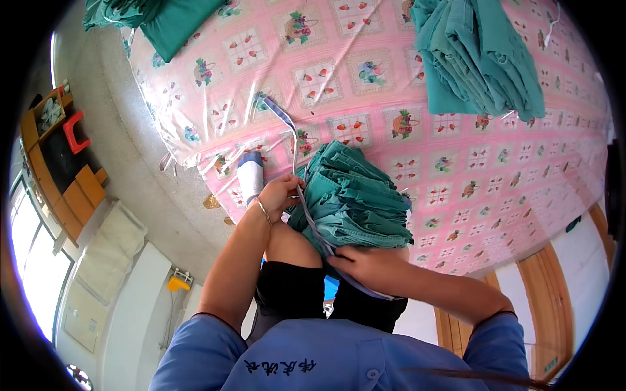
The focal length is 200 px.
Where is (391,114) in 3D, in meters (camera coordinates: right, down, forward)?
(0.200, -0.204, 0.483)

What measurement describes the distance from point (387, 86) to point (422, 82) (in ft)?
0.332

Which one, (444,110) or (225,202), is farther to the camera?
(225,202)

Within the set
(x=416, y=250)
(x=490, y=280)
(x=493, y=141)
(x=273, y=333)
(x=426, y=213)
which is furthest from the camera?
(x=490, y=280)

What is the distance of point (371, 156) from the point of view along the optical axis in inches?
22.80

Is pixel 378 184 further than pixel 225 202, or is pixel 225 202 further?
pixel 225 202

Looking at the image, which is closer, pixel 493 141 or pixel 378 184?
pixel 378 184

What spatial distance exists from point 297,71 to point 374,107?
8.58 inches

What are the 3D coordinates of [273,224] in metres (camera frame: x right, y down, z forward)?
(-0.085, 0.067, 0.385)

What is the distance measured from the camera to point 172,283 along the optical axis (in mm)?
2161

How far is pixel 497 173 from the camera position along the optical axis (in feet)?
1.801

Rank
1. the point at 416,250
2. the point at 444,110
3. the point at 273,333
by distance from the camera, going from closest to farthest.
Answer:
the point at 273,333 < the point at 444,110 < the point at 416,250

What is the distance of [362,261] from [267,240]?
177 mm

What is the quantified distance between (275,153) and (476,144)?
67.2cm

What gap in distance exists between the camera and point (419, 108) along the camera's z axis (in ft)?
1.508

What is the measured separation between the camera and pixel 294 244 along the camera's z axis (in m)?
0.344

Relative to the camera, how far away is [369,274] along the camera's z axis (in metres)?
0.273

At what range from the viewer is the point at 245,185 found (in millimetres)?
637

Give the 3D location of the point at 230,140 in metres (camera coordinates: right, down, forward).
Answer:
(-0.266, -0.155, 0.566)

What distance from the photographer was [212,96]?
18.74 inches

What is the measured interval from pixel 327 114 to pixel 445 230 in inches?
29.46

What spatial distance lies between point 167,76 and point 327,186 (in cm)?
60.8

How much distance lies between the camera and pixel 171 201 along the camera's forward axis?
1235 mm
